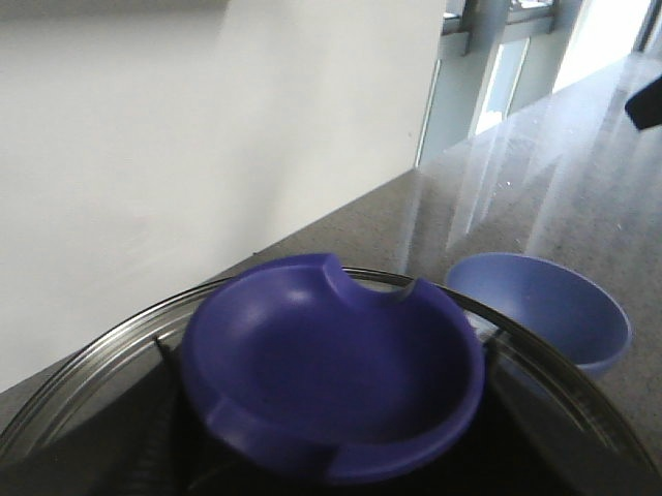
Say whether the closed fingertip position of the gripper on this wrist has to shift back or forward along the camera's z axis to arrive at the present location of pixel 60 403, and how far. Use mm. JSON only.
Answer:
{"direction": "forward", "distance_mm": 37}

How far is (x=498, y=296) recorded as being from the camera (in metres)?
0.494

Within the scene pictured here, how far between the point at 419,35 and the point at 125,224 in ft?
1.432

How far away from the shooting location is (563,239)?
67.0 centimetres

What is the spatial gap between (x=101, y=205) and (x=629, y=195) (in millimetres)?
767

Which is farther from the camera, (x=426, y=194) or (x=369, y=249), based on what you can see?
(x=426, y=194)

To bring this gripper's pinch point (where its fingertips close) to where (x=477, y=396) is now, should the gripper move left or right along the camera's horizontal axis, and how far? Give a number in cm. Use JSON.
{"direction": "right", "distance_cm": 2.7}

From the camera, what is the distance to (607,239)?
682mm

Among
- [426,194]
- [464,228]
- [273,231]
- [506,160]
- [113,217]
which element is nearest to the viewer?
[113,217]

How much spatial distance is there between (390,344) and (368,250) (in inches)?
19.09

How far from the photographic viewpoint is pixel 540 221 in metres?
0.705

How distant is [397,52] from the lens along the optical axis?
2.055 ft

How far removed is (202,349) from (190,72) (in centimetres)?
35.1

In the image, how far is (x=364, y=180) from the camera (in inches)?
27.32

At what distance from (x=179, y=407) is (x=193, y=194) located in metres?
0.373

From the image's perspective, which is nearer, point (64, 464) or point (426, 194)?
point (64, 464)

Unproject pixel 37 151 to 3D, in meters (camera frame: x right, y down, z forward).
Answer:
(-0.192, -0.050, 0.336)

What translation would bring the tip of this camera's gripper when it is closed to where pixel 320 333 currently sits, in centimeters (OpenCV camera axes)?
(-0.2, -1.0, -0.4)

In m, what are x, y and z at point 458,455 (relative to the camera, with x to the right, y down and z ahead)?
(0.027, 0.048, 0.109)

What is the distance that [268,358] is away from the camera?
0.106 meters

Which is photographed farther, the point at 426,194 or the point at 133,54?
the point at 426,194

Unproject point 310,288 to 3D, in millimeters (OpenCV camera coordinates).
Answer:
(-5, 14, 118)

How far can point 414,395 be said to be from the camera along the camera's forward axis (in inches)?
3.97

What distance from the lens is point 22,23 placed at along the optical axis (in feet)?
0.984

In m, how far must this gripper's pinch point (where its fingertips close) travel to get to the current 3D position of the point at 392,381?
0.018

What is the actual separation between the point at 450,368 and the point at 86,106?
332mm

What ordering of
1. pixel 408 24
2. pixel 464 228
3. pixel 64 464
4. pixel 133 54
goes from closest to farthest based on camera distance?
pixel 64 464, pixel 133 54, pixel 408 24, pixel 464 228
